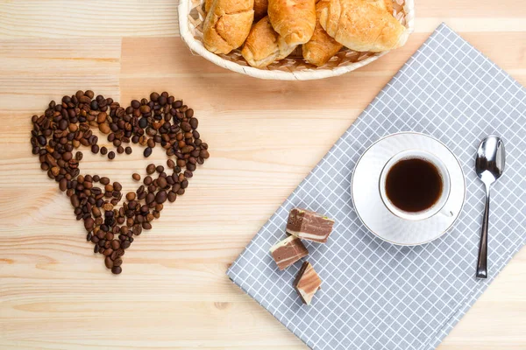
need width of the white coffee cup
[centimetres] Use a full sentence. For the white coffee cup, the width is 6.8 centimetres.
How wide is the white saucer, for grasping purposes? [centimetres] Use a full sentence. From the image, the width of the white saucer is estimated at 11.0 centimetres.
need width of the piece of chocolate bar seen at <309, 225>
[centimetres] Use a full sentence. To fit around the piece of chocolate bar seen at <309, 225>, the fingers should spread 2.8 centimetres.
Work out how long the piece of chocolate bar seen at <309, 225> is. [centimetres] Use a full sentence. Taking its longest dimension, the piece of chocolate bar seen at <309, 225> measures about 4.3 centimetres.
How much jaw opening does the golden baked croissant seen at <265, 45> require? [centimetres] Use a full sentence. The width of the golden baked croissant seen at <265, 45> is 4.2 centimetres.
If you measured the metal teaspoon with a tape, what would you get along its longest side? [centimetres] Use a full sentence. Taking its longest dimension, the metal teaspoon measures about 14.2 centimetres.
